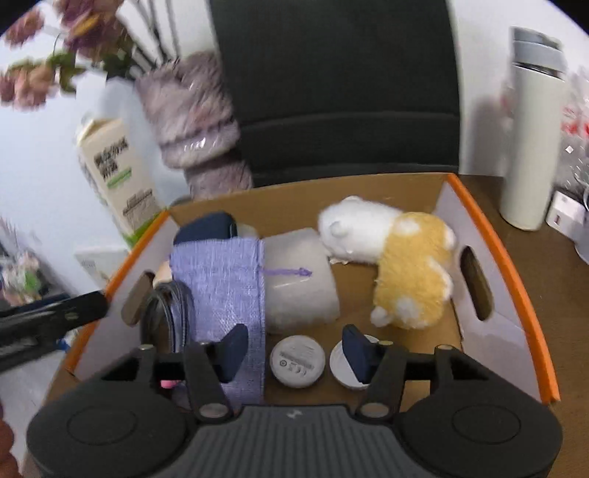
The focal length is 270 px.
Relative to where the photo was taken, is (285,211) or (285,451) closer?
(285,451)

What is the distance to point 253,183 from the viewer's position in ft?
1.165

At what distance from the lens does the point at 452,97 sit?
0.202m

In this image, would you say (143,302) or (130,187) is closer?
(143,302)

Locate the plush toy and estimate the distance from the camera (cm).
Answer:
[401,264], 20.9 cm

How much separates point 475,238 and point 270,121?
24.4 cm

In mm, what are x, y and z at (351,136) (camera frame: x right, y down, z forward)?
(60, -140, 272)

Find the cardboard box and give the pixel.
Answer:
(493, 253)

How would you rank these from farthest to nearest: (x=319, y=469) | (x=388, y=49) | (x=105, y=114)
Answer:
1. (x=105, y=114)
2. (x=388, y=49)
3. (x=319, y=469)

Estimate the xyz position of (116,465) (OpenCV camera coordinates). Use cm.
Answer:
(-3.4, 3.7, 3.2)

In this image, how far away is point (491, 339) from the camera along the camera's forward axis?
0.163m

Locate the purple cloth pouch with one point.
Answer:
(224, 290)

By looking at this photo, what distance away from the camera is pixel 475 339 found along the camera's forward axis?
0.599ft

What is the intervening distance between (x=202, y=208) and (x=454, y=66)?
0.313 m

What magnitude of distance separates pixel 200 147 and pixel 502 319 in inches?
14.21

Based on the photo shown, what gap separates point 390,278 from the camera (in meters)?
0.212

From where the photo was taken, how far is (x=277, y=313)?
214 mm

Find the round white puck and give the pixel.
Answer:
(297,360)

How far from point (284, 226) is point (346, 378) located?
0.177 m

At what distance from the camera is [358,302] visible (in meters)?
0.243

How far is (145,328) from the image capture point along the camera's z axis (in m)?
0.221

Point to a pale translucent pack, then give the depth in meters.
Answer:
(298, 279), 0.220 meters
